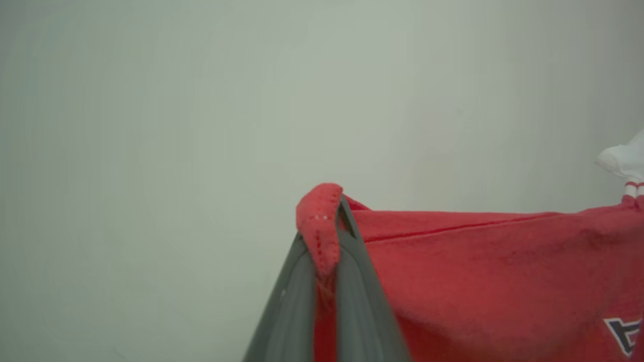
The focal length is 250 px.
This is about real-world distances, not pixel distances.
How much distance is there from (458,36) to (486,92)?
0.170 m

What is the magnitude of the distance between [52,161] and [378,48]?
0.703 m

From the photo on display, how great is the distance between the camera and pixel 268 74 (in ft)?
1.716

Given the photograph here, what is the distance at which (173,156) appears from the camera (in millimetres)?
493

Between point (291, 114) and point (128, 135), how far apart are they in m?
0.320

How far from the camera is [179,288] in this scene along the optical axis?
50.4 cm

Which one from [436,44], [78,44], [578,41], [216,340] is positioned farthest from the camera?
[578,41]

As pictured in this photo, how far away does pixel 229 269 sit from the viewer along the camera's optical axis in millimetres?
528

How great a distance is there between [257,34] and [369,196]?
431 mm

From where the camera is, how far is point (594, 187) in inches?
32.64

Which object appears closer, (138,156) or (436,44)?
(138,156)

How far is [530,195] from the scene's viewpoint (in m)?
0.738

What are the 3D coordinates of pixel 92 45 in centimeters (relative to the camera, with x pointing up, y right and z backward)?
(24.9, -42.2, -43.1)

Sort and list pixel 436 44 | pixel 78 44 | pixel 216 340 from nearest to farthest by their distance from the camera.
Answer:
1. pixel 78 44
2. pixel 216 340
3. pixel 436 44

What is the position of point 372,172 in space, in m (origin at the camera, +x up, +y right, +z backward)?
(0.021, 0.120, -0.606)

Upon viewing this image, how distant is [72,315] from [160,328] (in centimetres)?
16.2

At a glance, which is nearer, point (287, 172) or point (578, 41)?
point (287, 172)

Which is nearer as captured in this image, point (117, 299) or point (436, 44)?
point (117, 299)

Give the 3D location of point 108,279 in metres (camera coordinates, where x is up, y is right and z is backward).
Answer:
(-0.191, -0.412, -0.470)

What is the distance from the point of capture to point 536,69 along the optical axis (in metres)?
0.713

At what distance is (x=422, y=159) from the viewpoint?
2.101ft

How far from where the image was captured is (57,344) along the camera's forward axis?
44.7 centimetres

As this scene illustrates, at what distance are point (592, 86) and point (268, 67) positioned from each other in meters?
1.040
